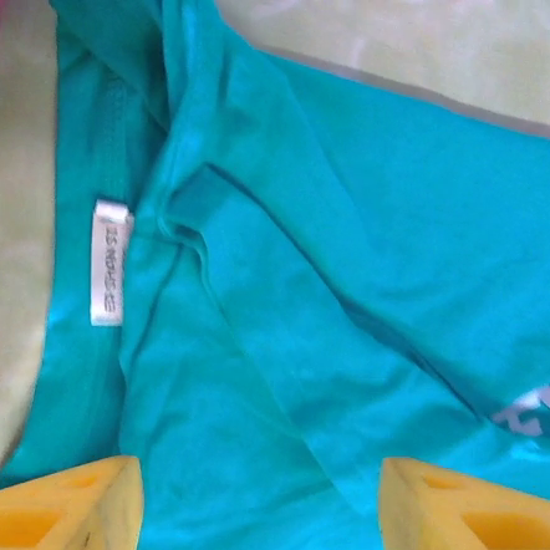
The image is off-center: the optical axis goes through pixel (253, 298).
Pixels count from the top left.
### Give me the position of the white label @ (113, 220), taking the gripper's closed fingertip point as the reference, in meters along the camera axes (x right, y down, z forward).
(-0.050, -0.057, 0.075)

